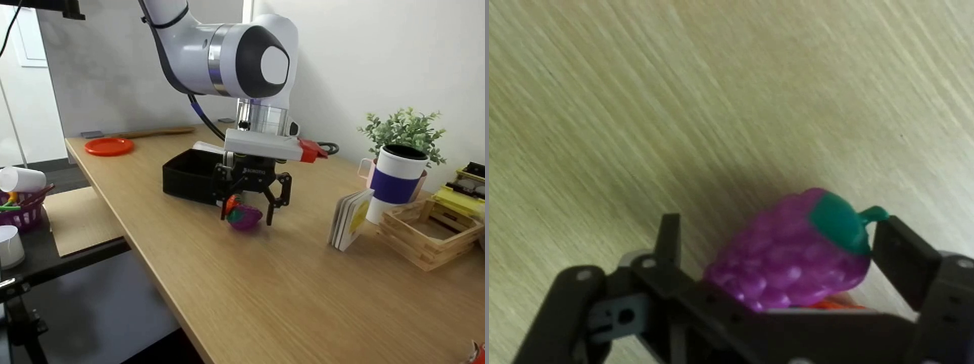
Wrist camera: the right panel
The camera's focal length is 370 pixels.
The direct distance between point (x=697, y=142) and the purple grape toy at pixel (x=786, y=248) works out to 0.063 m.
Relative to the purple grape toy at pixel (x=786, y=248), point (x=883, y=254) is further back by 0.021 m.
The depth of point (x=697, y=142) is 0.168 m.
The range from the camera to point (x=698, y=48) is 0.162 m.
Looking through the camera, point (x=596, y=81) is about 0.158 m away.
A straight line from point (x=502, y=135) to point (x=526, y=27) would be 0.047 m long.
The estimated depth of point (x=526, y=27) from the camera is 0.152 m.
